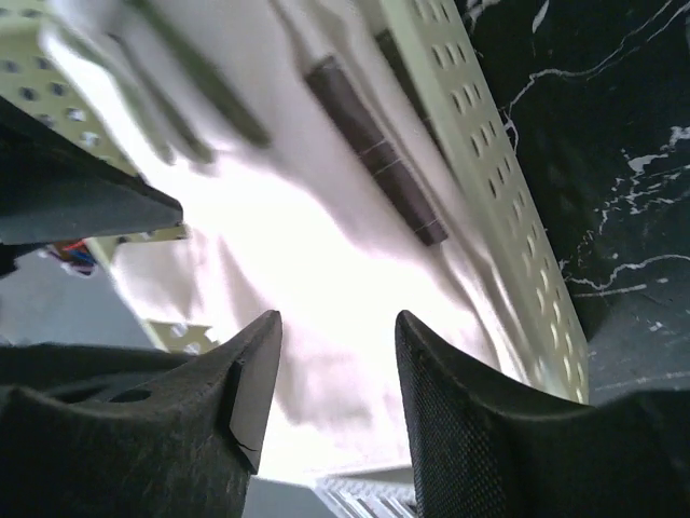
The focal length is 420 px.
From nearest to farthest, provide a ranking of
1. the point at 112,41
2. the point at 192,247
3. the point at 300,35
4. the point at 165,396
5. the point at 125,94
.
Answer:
the point at 165,396
the point at 300,35
the point at 112,41
the point at 125,94
the point at 192,247

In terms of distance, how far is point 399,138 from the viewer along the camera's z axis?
143 mm

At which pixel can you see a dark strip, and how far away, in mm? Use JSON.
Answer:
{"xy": [372, 157], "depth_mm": 144}

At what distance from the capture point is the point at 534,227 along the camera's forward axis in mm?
178

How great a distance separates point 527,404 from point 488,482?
0.050 ft

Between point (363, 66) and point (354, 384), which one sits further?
point (354, 384)

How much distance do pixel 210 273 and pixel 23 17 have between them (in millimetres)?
161

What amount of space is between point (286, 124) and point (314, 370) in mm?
118

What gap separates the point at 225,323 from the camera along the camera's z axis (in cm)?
22.1

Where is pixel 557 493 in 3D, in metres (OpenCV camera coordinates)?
(0.023, 0.025, 0.046)

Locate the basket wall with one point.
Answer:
(507, 206)

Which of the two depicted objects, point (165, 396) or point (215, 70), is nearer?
point (165, 396)

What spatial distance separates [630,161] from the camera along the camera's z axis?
6.38 inches

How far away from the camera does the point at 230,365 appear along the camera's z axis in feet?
0.301

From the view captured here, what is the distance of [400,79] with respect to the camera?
0.137 m

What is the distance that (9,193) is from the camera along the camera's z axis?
0.468ft

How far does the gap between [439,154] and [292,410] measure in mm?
136

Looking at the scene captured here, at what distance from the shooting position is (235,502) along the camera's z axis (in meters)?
0.088

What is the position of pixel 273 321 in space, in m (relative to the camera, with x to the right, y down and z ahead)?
(-0.023, 0.018, 0.132)
